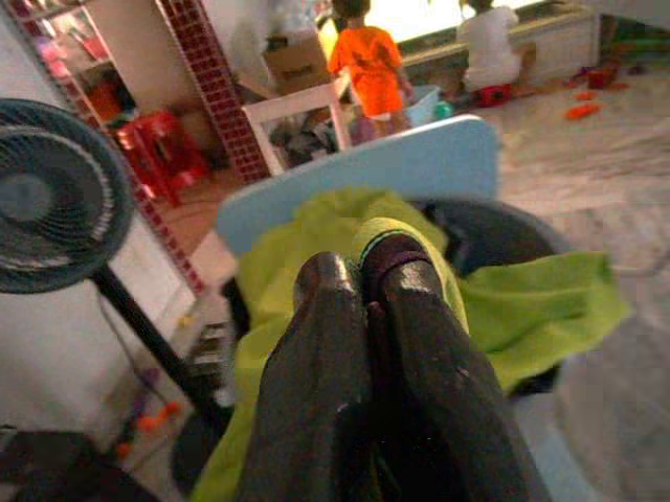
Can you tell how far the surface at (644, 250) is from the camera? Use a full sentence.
The surface at (644, 250) is at a depth of 106.7 centimeters.
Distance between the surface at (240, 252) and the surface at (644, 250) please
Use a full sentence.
The actual distance between the surface at (240, 252) and the surface at (644, 250) is close to 104.0 centimeters.
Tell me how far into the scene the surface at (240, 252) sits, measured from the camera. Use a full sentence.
The z-distance from the camera to the surface at (240, 252) is 54.6 centimeters.
